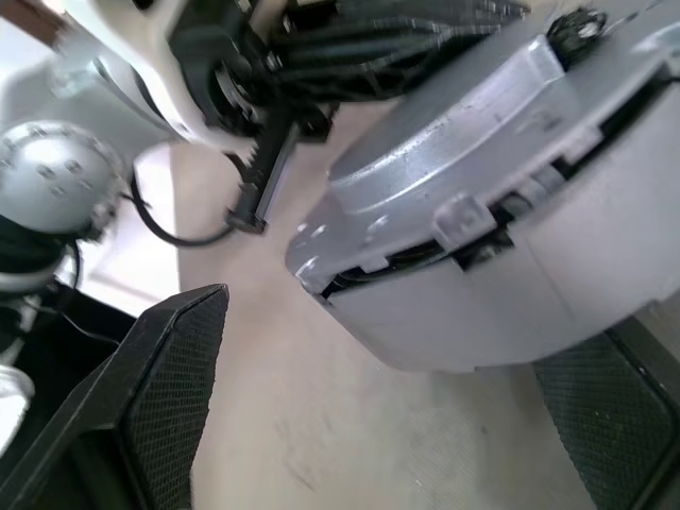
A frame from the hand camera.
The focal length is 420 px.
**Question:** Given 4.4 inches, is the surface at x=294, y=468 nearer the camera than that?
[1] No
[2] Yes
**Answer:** [1]

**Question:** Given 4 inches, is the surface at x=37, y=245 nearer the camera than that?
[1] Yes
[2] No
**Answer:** [2]

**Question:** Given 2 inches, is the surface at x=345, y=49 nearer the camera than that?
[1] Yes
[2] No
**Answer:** [2]

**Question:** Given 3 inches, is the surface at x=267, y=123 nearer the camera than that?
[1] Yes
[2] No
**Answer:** [2]

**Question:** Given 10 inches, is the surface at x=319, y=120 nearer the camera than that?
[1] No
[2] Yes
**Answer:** [2]

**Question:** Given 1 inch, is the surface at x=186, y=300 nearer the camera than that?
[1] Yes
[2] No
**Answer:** [2]

